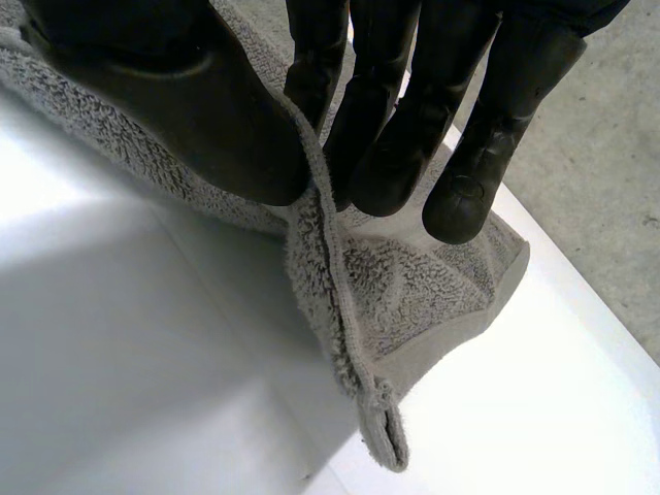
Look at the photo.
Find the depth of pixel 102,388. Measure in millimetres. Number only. 112
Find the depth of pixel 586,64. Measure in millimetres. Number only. 507
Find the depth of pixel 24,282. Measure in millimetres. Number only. 115
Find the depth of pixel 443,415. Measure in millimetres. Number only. 197
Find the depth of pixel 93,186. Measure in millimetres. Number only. 144
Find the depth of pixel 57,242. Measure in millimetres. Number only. 126
